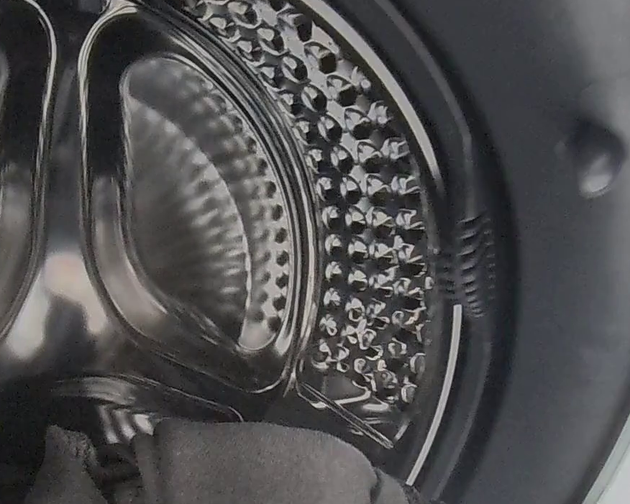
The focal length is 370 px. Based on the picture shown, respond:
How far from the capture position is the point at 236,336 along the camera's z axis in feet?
1.226

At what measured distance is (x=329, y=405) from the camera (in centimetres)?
34.9

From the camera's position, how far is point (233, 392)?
0.366m

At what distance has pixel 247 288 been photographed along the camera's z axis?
38.1 cm

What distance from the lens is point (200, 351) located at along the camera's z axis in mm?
333

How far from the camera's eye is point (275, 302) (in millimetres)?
390

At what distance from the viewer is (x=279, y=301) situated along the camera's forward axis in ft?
1.275

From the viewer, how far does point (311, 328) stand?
0.388 meters
